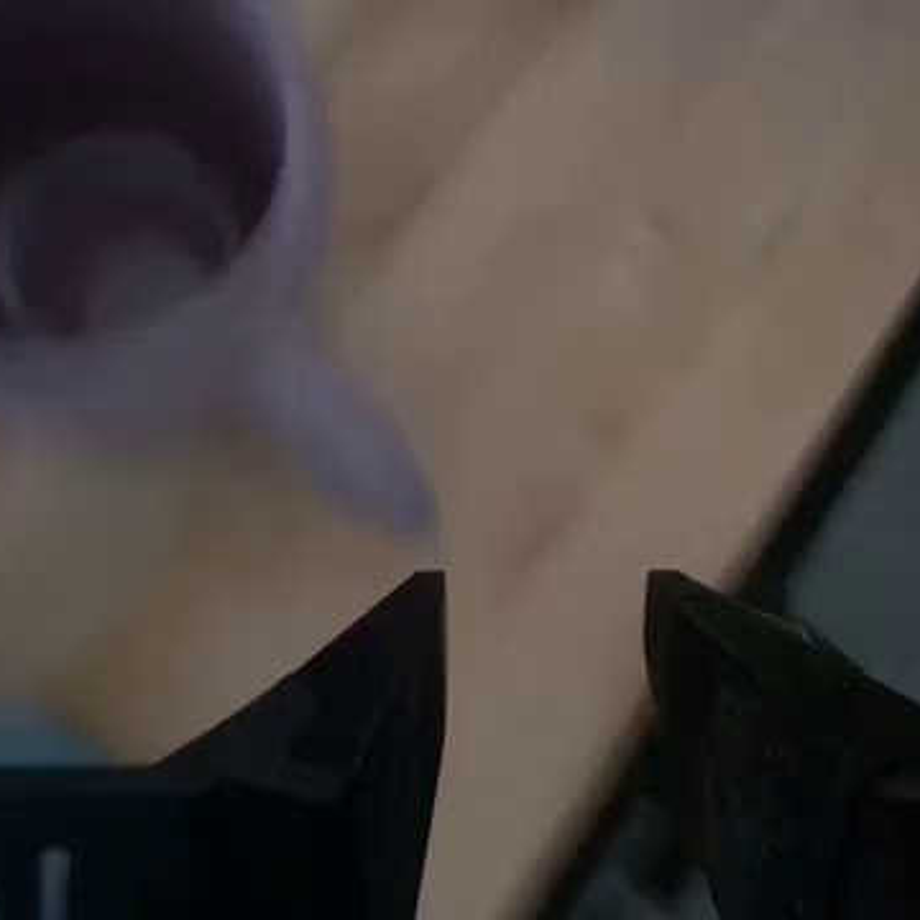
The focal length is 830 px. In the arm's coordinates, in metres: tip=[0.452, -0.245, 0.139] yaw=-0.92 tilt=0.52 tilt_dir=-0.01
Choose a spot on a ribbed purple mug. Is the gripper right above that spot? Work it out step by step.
Ribbed purple mug: at (42, 218)
Where the gripper would land: (359, 560)
Offset right in the picture ≈ -0.083 m
Offset up in the picture ≈ 0.086 m
Picture right, in the arm's axes = (cos(yaw), sin(yaw)) = (cos(-0.92), sin(-0.92)) = (0.606, -0.796)
Picture up, in the arm's axes = (-sin(yaw), cos(yaw)) = (0.796, 0.606)
Move = offset right × picture right + offset up × picture up = -0.083 × (0.606, -0.796) + 0.086 × (0.796, 0.606) = (0.018, 0.118) m
Target = tip + move = (0.452, -0.245) + (0.018, 0.118) = (0.470, -0.127) m
Length of the move = √(0.018² + 0.118²) = 0.119 m
Lined up (within 0.02 m)? 0.119 ≥ 0.02, so no
